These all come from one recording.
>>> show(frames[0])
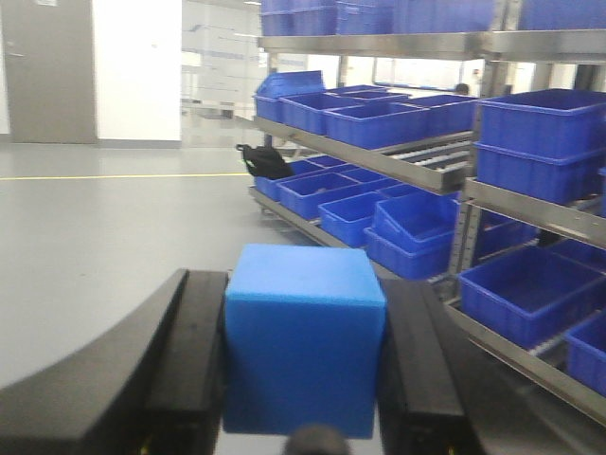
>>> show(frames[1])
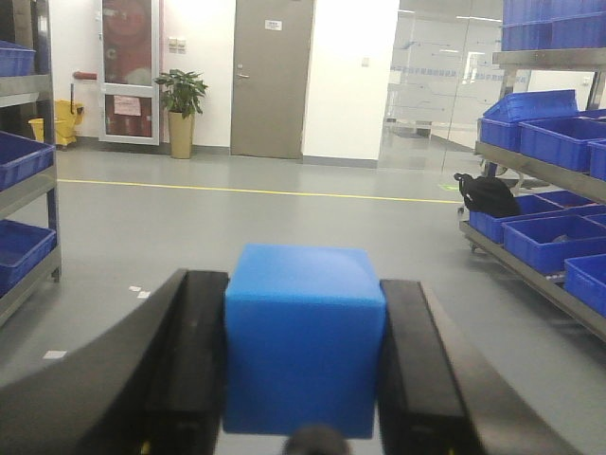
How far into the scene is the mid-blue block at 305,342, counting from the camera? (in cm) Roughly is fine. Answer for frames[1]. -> 10 cm.
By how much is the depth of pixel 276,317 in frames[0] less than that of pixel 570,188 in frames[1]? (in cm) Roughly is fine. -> 195 cm.
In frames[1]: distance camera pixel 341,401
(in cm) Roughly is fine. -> 10 cm.
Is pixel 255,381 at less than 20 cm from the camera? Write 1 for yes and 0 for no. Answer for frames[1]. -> 1
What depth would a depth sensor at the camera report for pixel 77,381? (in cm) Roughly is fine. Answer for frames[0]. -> 7 cm.
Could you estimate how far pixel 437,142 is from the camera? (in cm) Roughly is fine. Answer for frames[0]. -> 237 cm.
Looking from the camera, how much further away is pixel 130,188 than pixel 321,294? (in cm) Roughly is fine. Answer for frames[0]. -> 376 cm.
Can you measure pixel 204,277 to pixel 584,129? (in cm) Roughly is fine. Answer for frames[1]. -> 266 cm.
